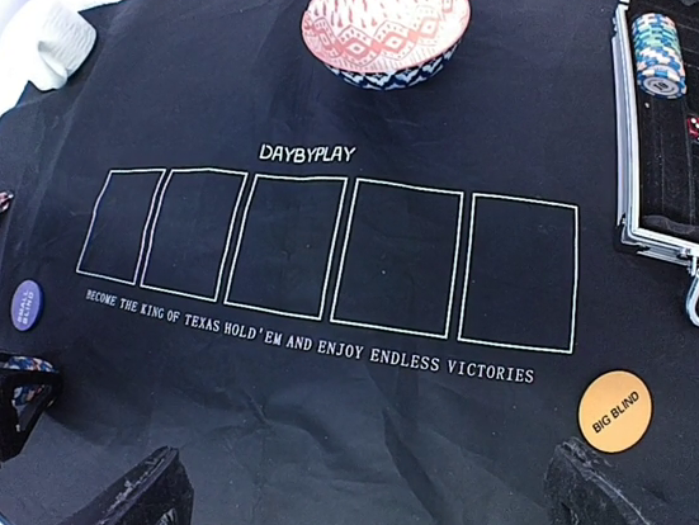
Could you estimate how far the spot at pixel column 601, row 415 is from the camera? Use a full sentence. The depth at the spot at pixel column 601, row 415 is 21.3 centimetres.
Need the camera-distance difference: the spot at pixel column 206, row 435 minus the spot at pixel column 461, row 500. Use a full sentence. The distance from the camera to the spot at pixel column 206, row 435 exceeds that to the spot at pixel column 461, row 500 by 4.1 centimetres.
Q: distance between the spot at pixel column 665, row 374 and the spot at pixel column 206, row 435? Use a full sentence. Measured in 3D, the distance from the spot at pixel column 665, row 374 to the spot at pixel column 206, row 435 is 29.5 centimetres.
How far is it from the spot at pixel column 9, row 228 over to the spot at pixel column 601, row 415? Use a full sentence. The real-world distance between the spot at pixel column 9, row 228 and the spot at pixel column 601, row 415 is approximately 53.9 centimetres.
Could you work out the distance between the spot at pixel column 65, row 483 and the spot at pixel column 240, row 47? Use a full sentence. A straight line from the spot at pixel column 65, row 483 to the spot at pixel column 240, row 47 would be 40.5 centimetres long.
